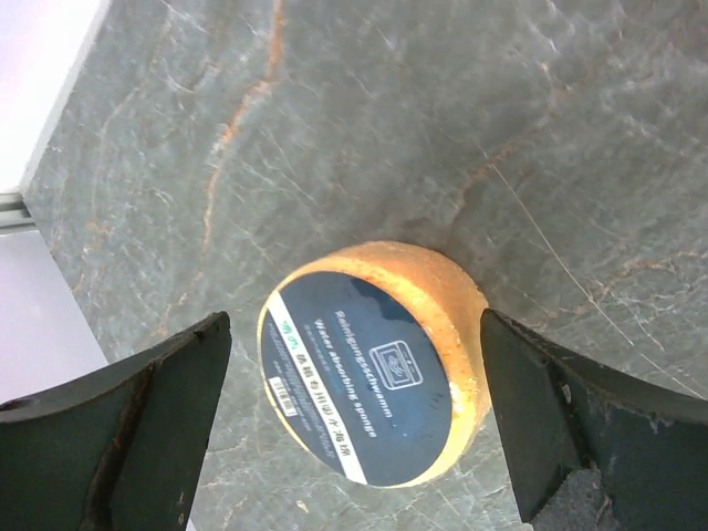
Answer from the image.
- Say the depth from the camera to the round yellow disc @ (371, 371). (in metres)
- ~0.171 m
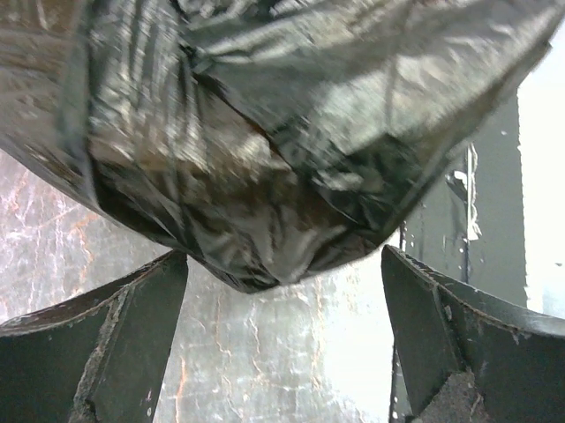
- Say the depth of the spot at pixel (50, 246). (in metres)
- ~0.330 m
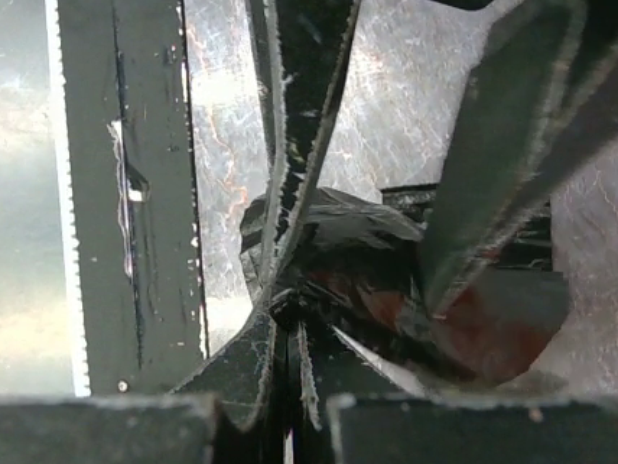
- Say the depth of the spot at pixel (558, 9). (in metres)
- ~0.104 m
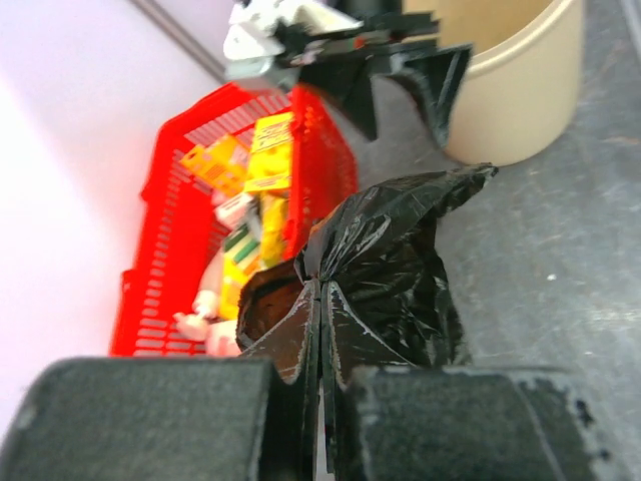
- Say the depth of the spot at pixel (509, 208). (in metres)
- ~0.567 m
